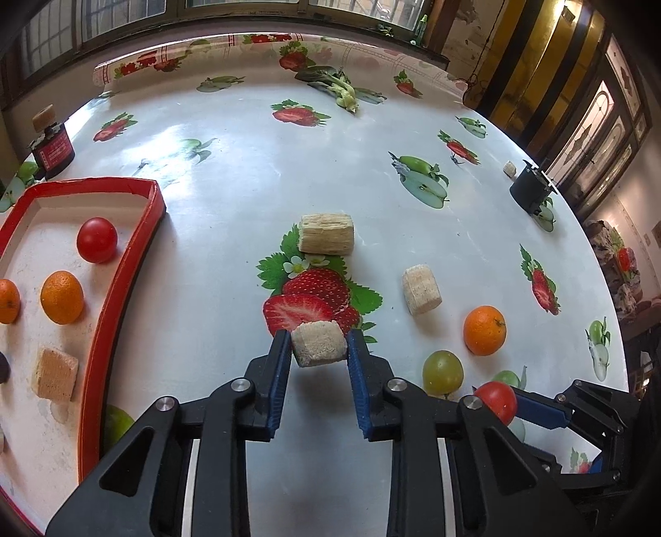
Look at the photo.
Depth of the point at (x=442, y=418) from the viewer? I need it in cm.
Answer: 6.5 centimeters.
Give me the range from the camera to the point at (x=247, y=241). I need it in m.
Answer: Depth: 0.168 meters.
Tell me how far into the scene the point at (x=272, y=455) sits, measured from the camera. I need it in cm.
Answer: Its depth is about 10.4 centimeters.
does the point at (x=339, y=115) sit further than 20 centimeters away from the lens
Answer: Yes
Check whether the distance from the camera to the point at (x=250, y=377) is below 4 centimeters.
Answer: No
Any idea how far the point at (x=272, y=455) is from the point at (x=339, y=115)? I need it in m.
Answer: Around 0.371 meters, point to point.
